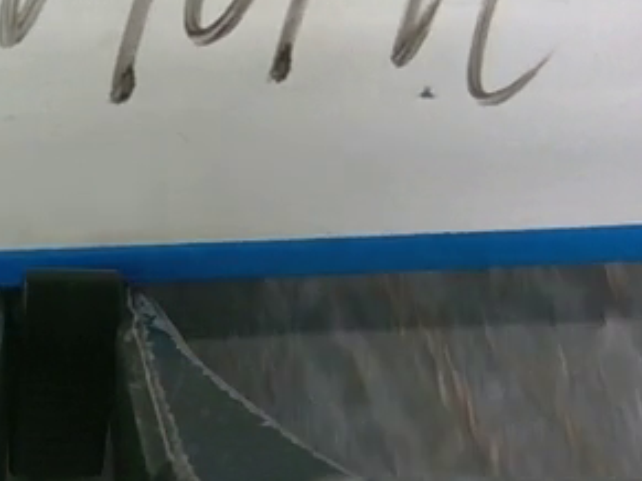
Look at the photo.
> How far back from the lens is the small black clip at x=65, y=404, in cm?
13.1 cm
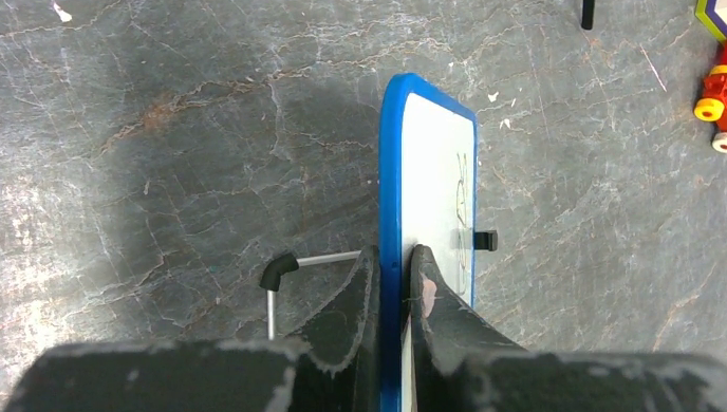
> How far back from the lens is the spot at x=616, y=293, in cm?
45.3 cm
